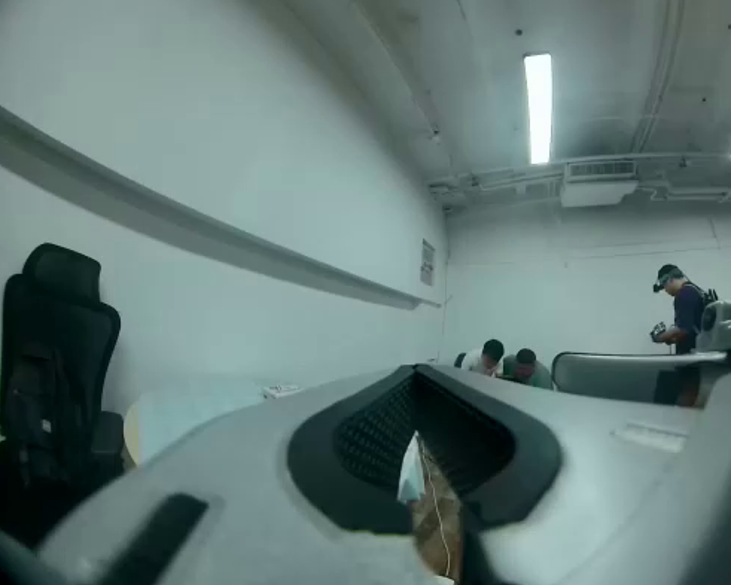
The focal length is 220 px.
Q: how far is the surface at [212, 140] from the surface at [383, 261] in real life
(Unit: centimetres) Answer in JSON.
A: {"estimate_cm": 155}
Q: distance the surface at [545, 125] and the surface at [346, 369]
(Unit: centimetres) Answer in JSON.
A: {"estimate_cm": 268}
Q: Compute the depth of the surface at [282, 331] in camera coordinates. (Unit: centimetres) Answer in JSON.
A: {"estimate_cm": 143}
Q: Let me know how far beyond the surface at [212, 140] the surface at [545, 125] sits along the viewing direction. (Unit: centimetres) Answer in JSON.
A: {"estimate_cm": 32}
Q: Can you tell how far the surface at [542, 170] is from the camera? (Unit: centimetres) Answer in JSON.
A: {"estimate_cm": 201}
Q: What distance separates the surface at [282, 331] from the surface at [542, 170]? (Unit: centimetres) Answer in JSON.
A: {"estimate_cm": 329}
